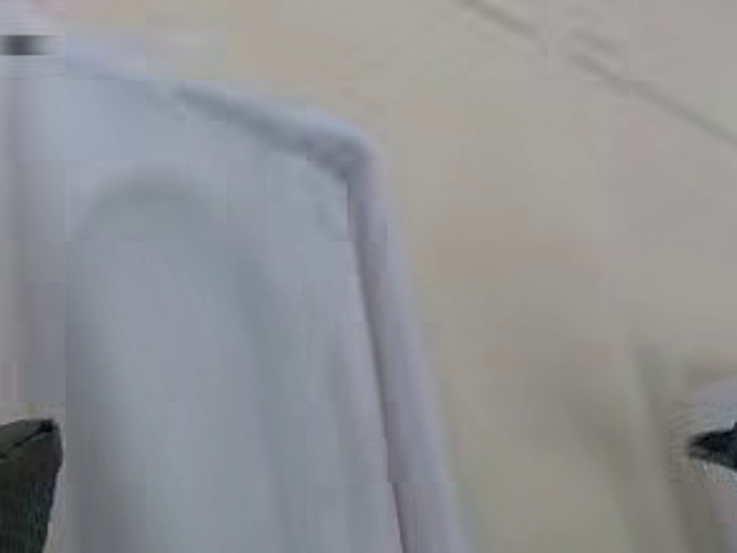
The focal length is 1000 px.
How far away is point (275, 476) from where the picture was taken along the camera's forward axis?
0.604 feet

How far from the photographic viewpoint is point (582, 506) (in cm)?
25.5

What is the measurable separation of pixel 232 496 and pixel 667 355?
0.186 m

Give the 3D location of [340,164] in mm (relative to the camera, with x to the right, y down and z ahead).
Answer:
(-7, -26, 238)

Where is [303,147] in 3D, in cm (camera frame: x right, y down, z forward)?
(-1.5, -2.9, 23.0)

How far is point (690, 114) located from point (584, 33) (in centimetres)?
6.7

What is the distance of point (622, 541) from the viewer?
0.261 m

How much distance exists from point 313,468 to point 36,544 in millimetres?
102

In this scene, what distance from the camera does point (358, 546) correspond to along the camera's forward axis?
192 mm

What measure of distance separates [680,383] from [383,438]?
14.2 cm

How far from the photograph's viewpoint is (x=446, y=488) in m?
0.218

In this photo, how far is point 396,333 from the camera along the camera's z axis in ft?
0.741

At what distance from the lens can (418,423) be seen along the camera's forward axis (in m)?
0.219

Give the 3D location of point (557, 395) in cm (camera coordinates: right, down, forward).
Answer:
(5.0, 3.2, 26.6)

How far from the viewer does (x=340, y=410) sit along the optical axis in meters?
0.203

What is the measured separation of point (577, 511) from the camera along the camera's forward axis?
0.826 feet
